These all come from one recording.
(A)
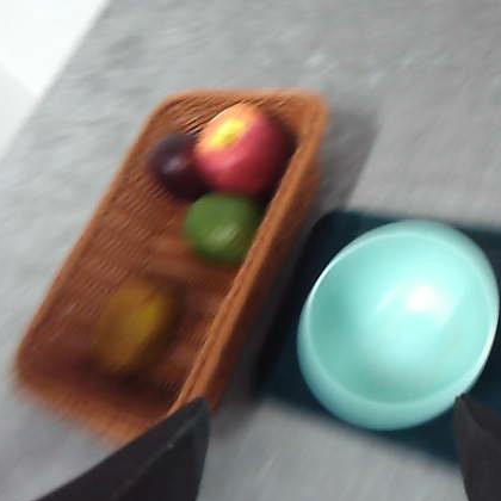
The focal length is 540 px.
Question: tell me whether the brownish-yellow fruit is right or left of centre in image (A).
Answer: left

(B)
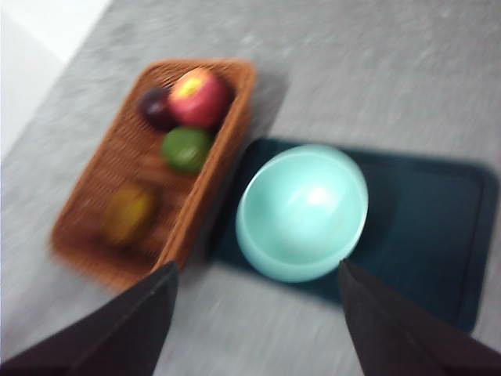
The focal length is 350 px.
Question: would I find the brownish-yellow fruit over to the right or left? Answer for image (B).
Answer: left

